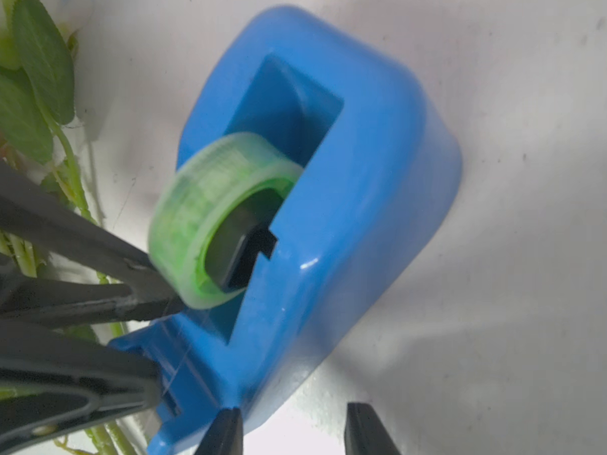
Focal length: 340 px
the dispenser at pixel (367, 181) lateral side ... Right.
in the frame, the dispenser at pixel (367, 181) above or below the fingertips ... Above.
